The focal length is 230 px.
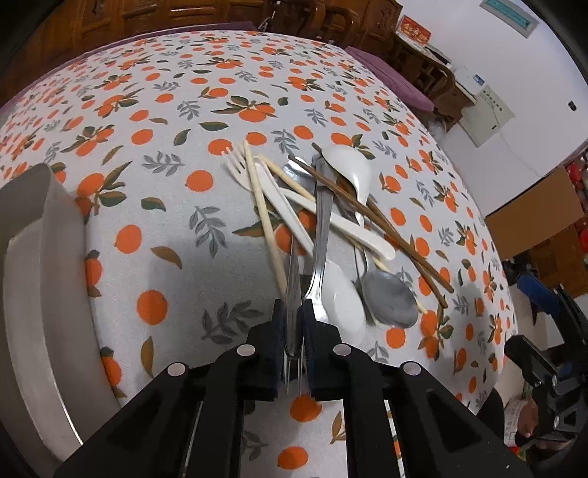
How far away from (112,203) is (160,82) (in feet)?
0.611

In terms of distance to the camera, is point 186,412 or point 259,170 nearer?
point 186,412

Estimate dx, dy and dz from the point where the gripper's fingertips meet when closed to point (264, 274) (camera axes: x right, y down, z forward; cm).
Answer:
(-1.8, -1.9, 1.3)

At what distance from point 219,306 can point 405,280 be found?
0.493 ft

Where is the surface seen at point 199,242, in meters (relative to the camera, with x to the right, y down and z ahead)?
(-0.061, -0.005, 0.138)

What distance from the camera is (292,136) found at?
0.202m

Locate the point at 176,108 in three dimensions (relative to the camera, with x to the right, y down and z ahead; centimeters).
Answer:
(-12.0, -14.5, 17.5)

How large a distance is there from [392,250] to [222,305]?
135 millimetres

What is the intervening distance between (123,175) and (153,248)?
0.074 m

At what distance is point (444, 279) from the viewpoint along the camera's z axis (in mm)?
193

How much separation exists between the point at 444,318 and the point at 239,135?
0.858 ft

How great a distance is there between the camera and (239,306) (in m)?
0.131

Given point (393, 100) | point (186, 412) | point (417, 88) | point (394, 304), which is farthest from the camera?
point (417, 88)

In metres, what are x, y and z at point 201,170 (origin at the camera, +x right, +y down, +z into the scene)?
(-0.071, -0.062, 0.158)

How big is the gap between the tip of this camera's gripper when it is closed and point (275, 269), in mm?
30

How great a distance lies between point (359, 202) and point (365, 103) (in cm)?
23.3

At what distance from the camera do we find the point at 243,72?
23.2cm

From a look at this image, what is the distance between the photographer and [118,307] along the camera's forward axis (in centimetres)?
10.5

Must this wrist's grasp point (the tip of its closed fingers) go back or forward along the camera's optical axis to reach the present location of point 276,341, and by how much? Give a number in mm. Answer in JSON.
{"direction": "back", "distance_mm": 43}

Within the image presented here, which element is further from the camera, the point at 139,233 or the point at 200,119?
the point at 200,119

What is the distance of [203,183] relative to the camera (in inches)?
6.07

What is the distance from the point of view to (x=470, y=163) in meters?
1.184

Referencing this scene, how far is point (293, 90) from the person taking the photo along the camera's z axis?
0.792 feet

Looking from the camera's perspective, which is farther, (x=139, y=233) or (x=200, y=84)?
(x=200, y=84)

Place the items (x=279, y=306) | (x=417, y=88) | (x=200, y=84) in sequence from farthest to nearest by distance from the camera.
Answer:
(x=417, y=88)
(x=200, y=84)
(x=279, y=306)

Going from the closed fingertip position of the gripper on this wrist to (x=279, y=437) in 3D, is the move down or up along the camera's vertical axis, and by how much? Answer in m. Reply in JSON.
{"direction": "down", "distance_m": 0.082}

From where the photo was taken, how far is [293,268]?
145 millimetres
